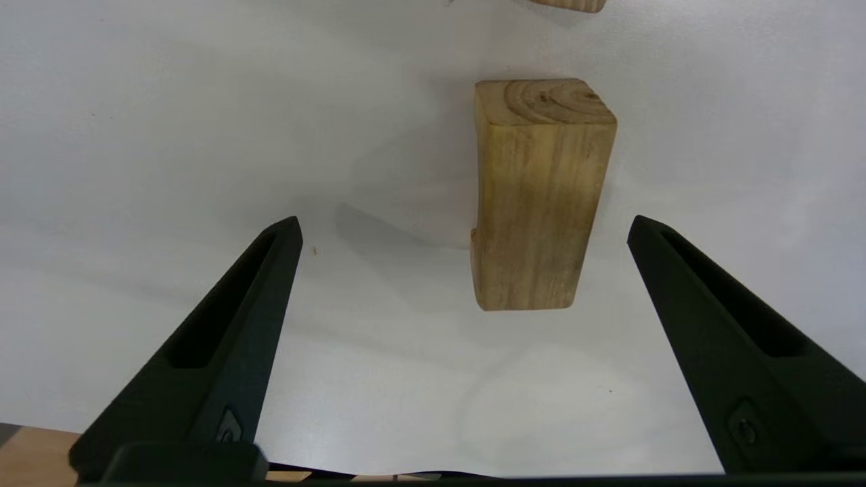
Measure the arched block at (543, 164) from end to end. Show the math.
Actual size ~ 6.5 cm
Edges: (540, 309), (546, 79)
Apparent size = sqrt((546 - 540)**2 + (309 - 79)**2) = 230 px
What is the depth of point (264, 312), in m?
0.095
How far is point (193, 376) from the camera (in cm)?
7.1
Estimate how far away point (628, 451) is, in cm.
26.5
